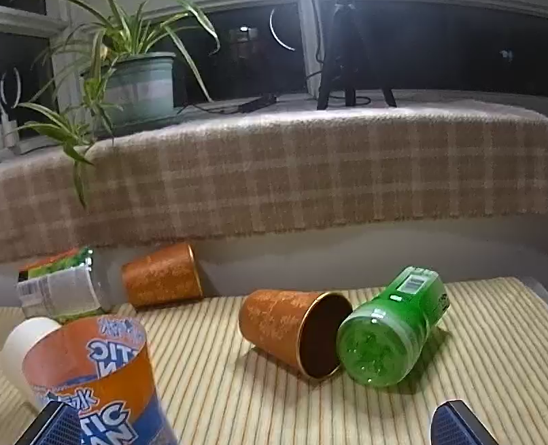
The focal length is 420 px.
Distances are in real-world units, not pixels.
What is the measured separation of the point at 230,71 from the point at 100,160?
0.807 m

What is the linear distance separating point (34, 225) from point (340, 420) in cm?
45.6

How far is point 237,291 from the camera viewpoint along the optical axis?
0.517m

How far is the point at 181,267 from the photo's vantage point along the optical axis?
17.86 inches

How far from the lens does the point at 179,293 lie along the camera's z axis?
0.458 meters

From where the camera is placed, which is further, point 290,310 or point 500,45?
point 500,45

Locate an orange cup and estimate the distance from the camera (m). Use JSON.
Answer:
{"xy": [295, 331], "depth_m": 0.304}

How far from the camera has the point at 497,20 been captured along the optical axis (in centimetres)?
110.8

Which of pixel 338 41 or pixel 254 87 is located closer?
pixel 338 41

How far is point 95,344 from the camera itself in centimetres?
19.9

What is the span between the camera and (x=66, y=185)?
0.480 m

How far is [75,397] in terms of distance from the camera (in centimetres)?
15.2

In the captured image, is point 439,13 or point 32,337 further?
point 439,13

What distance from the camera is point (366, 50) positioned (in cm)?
53.3

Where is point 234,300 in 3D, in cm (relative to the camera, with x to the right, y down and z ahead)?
(-4.4, 8.8, 46.8)

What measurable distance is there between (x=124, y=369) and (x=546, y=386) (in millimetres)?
319

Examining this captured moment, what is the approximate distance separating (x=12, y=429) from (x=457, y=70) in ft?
4.508

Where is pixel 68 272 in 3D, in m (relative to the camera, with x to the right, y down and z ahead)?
(-0.225, 0.049, 0.417)

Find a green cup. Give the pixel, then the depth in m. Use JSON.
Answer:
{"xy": [390, 337], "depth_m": 0.287}
